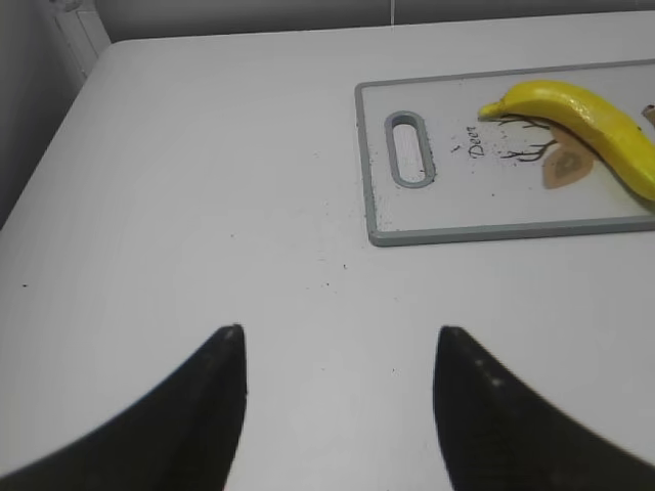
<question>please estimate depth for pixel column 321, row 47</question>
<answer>I'd estimate 62.0 centimeters.</answer>
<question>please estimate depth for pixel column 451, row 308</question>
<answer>I'd estimate 37.8 centimeters.</answer>
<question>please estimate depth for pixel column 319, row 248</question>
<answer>I'd estimate 42.2 centimeters.</answer>
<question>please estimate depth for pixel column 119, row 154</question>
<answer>I'd estimate 51.5 centimeters.</answer>
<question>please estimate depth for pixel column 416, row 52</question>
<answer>I'd estimate 59.8 centimeters.</answer>
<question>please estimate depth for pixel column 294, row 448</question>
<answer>I'd estimate 32.1 centimeters.</answer>
